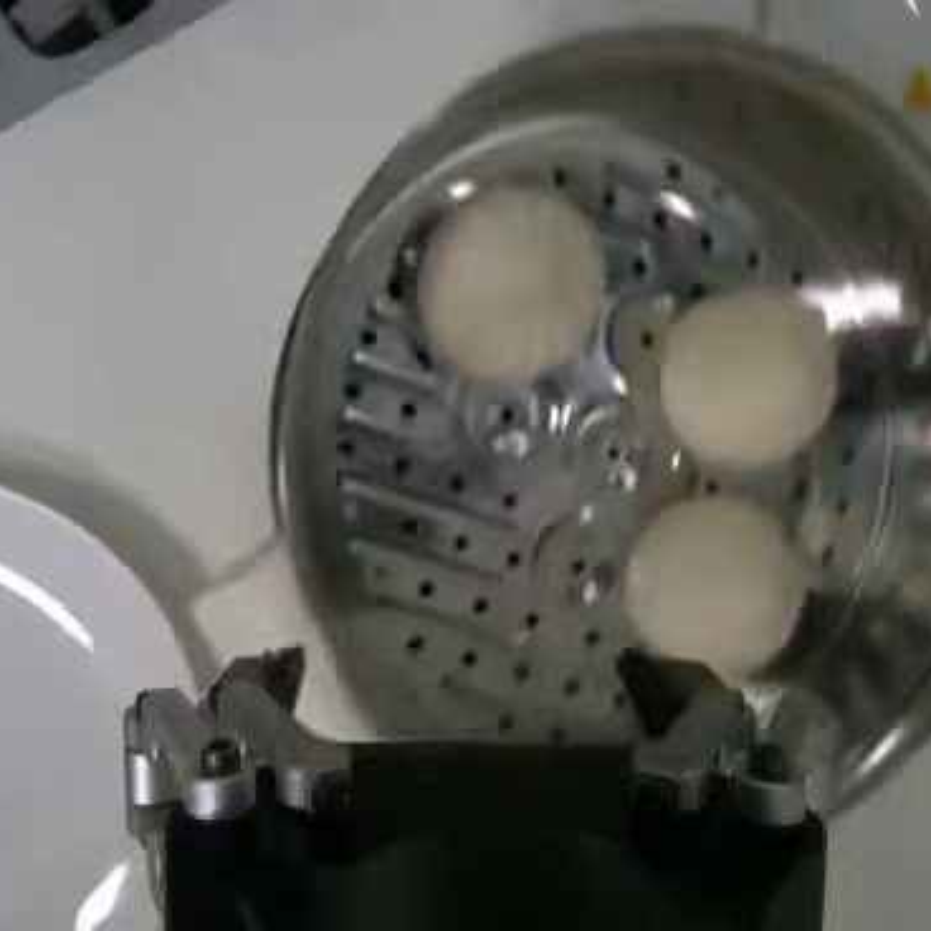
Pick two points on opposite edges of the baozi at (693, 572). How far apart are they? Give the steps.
Physical span: about 7.4 cm
Opposite edges: (632, 547), (798, 616)
Span in pixels = sqrt((798 - 632)^2 + (616 - 547)^2) = 180 px
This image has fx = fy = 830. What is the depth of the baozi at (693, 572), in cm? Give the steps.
Depth = focal length * physical span / span in pixels = 830 * 7.4 / 180 = 34.1 cm
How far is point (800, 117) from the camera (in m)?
0.317
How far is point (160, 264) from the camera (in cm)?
46.1
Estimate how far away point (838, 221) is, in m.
0.362
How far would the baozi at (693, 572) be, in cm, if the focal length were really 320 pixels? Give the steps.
Depth = focal length * physical span / span in pixels = 320 * 7.4 / 180 = 13.2 cm
